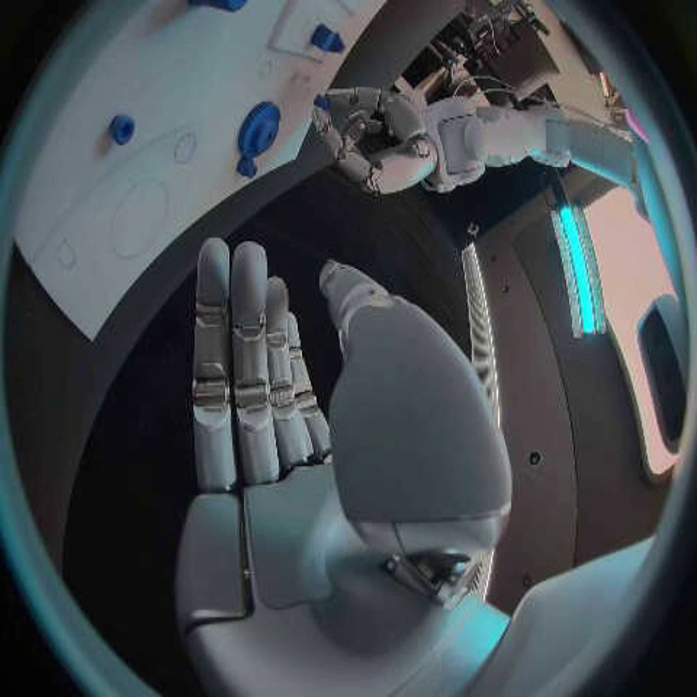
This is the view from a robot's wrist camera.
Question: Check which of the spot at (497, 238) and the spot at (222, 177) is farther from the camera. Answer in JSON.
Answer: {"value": "spot at (497, 238)"}

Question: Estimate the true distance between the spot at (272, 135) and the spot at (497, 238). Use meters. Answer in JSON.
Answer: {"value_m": 3.065}

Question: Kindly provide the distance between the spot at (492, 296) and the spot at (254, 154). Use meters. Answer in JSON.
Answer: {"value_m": 2.562}

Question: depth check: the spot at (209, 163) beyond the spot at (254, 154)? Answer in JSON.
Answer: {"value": false}

